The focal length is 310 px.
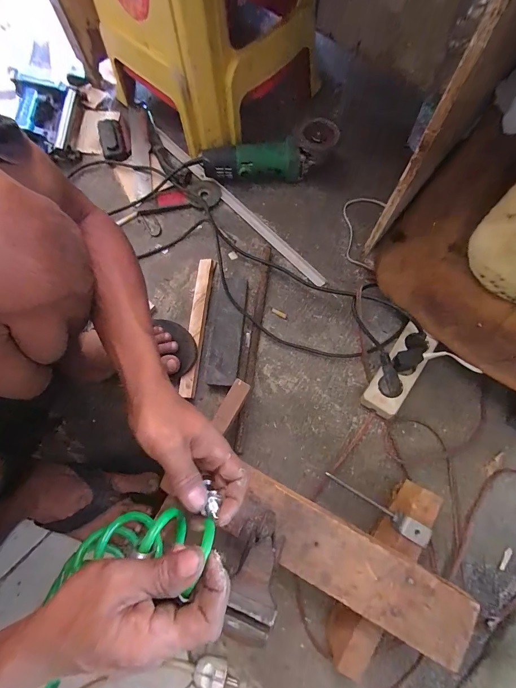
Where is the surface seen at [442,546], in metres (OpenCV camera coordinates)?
(0.285, 0.312, 0.485)

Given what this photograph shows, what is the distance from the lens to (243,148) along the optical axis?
0.62 metres

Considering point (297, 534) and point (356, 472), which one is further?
point (356, 472)

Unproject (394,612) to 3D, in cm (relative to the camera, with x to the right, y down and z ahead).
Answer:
(16.2, 31.8, 37.3)

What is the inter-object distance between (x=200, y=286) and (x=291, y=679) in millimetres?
623

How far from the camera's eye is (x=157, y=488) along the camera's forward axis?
19.40 inches

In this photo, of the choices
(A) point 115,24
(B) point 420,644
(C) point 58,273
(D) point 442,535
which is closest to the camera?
(C) point 58,273

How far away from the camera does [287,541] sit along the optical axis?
0.39m

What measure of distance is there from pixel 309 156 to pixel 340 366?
40.8 cm

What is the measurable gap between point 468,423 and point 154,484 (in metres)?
0.52

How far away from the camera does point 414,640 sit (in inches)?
14.41

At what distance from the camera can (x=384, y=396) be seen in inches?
19.74

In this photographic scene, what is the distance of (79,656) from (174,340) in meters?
0.42

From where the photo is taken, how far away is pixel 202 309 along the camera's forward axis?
587 mm

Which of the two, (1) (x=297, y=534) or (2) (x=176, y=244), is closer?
(1) (x=297, y=534)

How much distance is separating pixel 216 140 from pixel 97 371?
50.1 cm

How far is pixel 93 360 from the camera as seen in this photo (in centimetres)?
52.0

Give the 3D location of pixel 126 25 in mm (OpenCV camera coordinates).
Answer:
(-224, -541, 534)

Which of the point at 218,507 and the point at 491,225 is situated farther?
the point at 491,225

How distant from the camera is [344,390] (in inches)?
21.77

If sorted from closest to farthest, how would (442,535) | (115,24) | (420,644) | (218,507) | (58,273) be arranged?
(58,273) < (218,507) < (420,644) < (442,535) < (115,24)

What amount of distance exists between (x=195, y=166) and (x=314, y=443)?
0.59 m

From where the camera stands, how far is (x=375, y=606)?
37.4 cm
